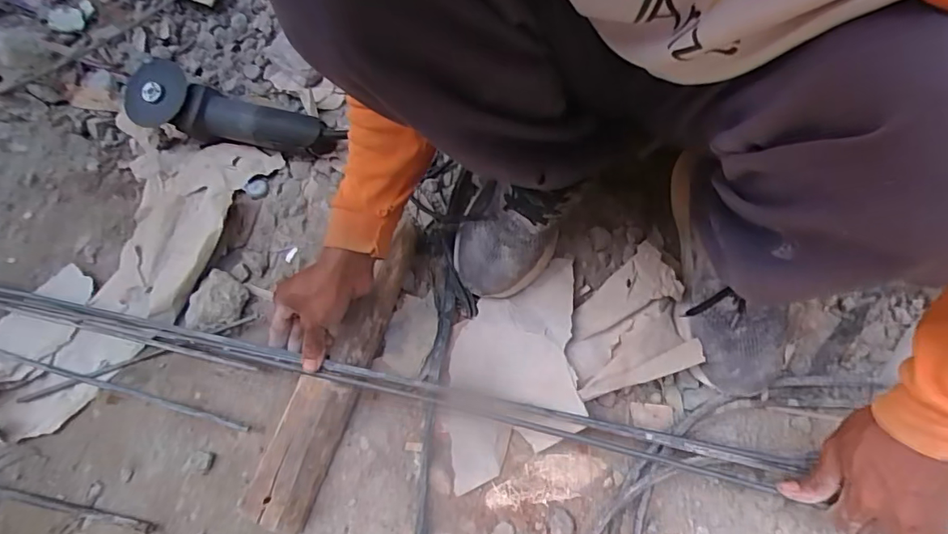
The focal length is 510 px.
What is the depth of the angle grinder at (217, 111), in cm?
71.5
